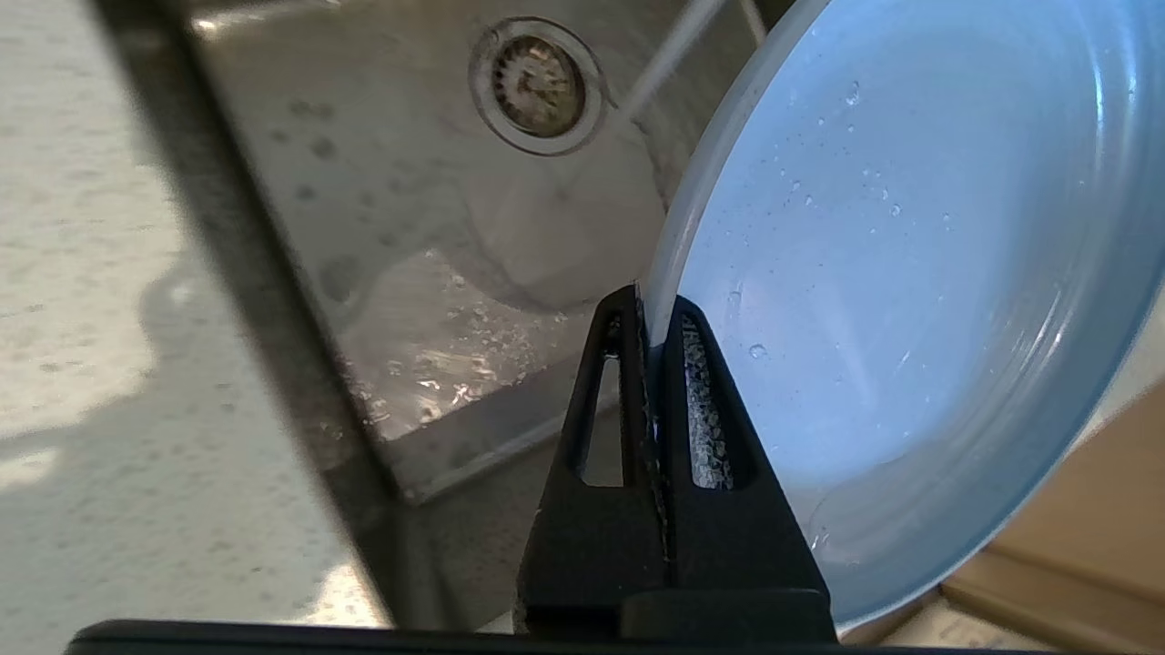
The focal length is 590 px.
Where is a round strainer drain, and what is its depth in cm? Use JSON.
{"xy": [535, 78], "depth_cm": 50.3}
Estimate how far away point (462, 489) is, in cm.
44.8
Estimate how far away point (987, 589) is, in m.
1.436
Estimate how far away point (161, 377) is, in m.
0.216
